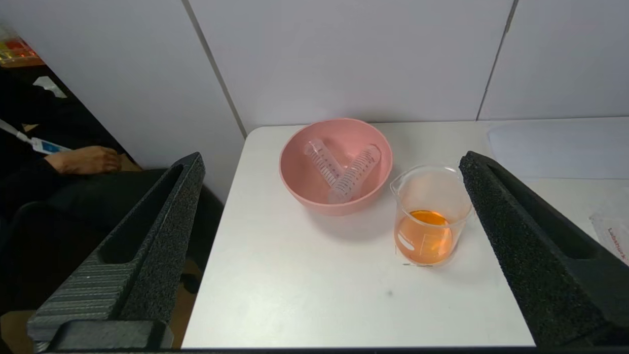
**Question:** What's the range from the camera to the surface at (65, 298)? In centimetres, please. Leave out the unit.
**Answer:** 6.4

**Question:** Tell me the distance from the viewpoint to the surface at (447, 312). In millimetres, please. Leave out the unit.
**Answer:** 372

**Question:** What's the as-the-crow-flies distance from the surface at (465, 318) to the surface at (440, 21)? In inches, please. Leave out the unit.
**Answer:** 14.0

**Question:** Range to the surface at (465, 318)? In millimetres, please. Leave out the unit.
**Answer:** 365

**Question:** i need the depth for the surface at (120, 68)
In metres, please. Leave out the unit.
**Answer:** 0.514

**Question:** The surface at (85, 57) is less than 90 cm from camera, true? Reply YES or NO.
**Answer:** YES

